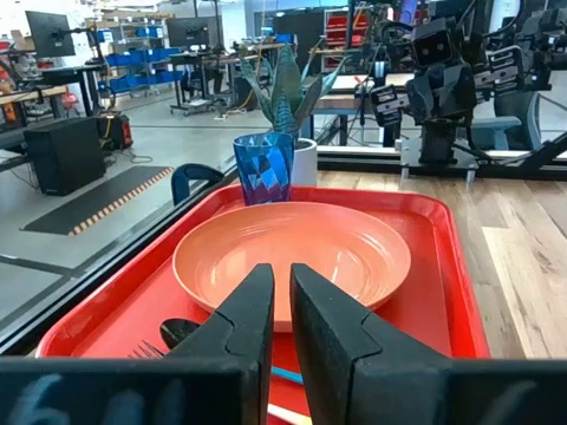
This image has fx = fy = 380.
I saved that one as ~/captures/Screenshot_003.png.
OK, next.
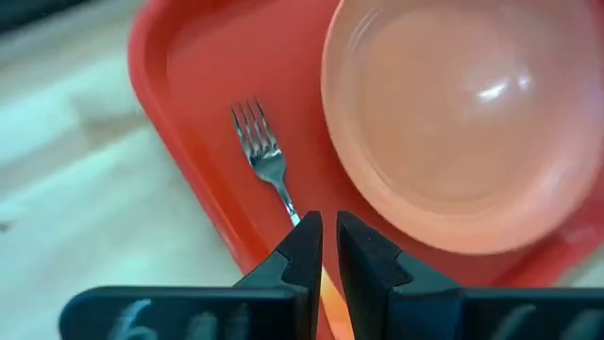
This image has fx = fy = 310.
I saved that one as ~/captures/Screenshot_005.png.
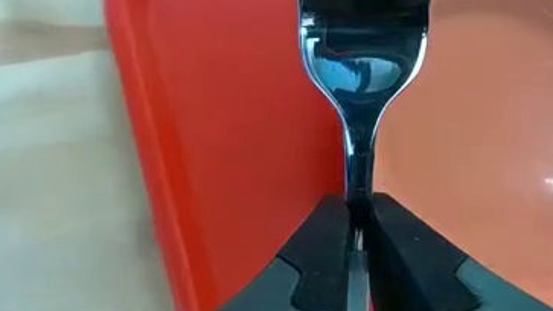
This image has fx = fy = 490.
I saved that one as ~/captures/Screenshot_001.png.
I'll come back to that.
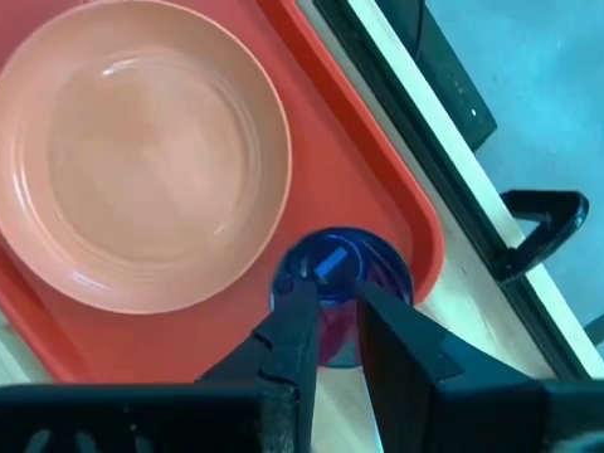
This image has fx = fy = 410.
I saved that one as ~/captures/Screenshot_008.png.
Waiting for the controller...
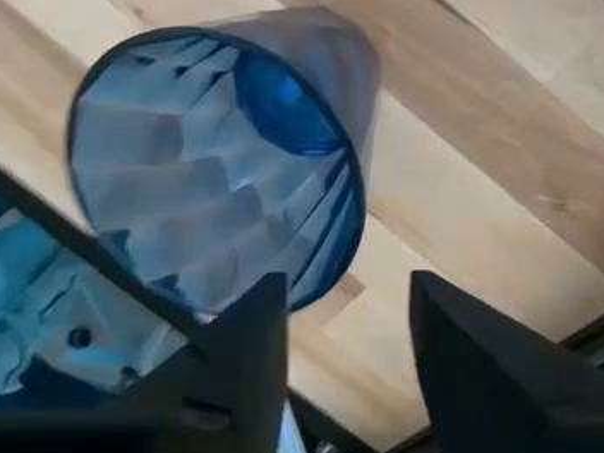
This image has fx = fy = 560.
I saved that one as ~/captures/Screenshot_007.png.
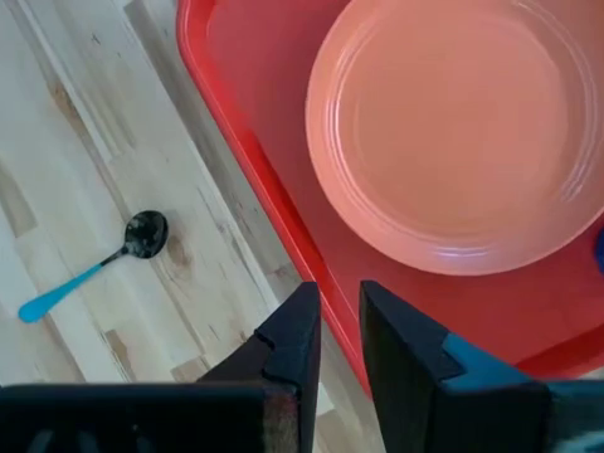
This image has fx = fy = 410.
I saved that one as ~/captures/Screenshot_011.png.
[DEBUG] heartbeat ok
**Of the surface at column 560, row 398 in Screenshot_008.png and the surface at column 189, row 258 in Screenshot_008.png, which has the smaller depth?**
The surface at column 560, row 398 in Screenshot_008.png.

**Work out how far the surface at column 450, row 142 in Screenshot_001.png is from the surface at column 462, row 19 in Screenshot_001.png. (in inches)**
3.3 in.

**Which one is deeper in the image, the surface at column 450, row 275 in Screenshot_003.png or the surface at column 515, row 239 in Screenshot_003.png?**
The surface at column 515, row 239 in Screenshot_003.png.

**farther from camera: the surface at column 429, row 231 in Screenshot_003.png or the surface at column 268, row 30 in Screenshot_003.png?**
The surface at column 268, row 30 in Screenshot_003.png.

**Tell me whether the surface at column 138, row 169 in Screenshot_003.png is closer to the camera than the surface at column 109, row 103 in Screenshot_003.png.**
Yep.

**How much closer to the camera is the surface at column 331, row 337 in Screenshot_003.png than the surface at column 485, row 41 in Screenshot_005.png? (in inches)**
7.9 in.

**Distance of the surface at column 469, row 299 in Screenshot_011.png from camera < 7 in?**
Nope.

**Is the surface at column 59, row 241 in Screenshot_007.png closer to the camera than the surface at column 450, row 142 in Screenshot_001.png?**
Nope.

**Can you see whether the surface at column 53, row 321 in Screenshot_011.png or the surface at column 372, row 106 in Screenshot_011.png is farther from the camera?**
The surface at column 53, row 321 in Screenshot_011.png.

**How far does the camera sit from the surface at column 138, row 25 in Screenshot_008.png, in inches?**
13.0 in.

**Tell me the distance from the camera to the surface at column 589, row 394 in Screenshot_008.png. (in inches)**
1.4 in.

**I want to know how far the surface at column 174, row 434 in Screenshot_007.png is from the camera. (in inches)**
1.5 in.

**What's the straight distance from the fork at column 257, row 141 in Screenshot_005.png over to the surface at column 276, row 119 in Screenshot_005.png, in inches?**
1.0 in.

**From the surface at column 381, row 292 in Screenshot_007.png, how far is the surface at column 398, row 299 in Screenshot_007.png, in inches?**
0.4 in.

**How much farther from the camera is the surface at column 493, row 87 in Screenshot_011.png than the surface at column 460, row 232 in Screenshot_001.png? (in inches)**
2.0 in.

